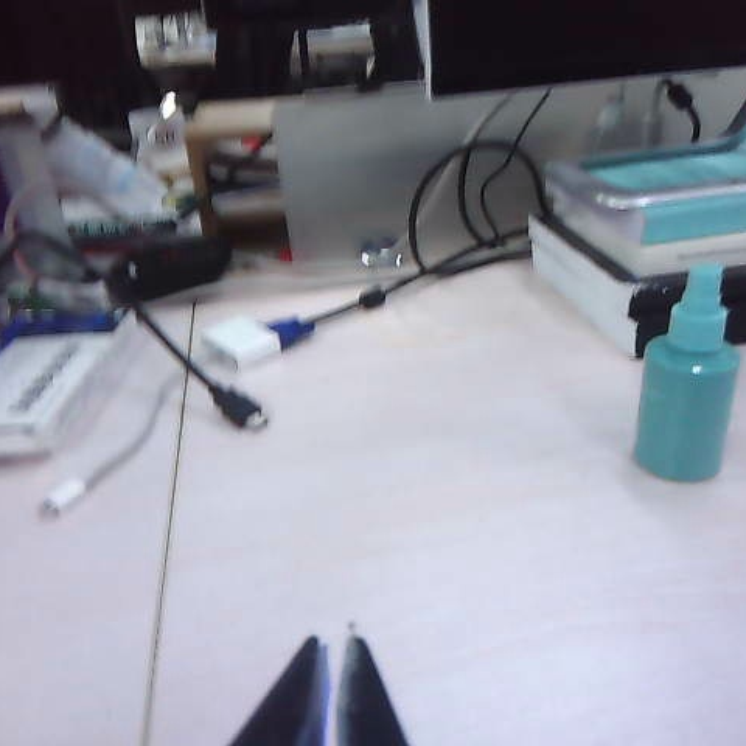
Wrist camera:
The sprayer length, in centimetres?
11.7

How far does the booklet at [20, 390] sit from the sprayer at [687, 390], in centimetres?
41.6

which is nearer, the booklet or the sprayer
sprayer

